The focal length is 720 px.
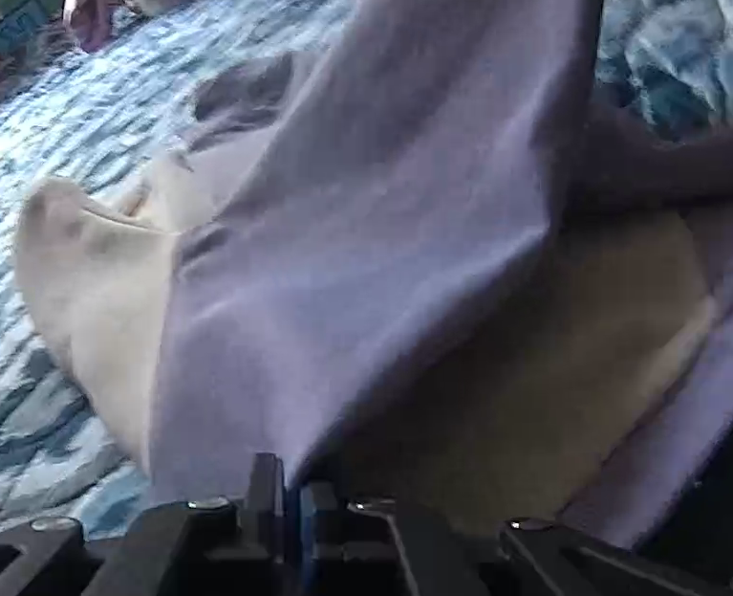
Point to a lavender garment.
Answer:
[434,150]

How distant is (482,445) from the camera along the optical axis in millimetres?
172

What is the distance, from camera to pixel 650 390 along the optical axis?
16.2 centimetres

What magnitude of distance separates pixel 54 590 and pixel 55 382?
0.238 m

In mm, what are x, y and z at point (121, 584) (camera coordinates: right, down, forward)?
(-28, 33, 75)

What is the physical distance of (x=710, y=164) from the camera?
18.8cm

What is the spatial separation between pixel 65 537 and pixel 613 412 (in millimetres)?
127

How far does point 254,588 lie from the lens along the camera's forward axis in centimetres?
9.6

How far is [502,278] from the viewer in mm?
146

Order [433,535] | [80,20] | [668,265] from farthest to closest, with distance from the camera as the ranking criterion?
[80,20] → [668,265] → [433,535]

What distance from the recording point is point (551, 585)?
79mm

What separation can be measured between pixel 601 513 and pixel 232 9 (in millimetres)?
768

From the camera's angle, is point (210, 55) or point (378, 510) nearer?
point (378, 510)

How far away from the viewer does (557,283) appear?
0.197 m

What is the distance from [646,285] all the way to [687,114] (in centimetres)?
9.3

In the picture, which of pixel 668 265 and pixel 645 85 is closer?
pixel 668 265

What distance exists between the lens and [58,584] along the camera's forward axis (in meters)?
0.077

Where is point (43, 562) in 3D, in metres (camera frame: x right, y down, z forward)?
(-0.039, 0.033, 0.076)
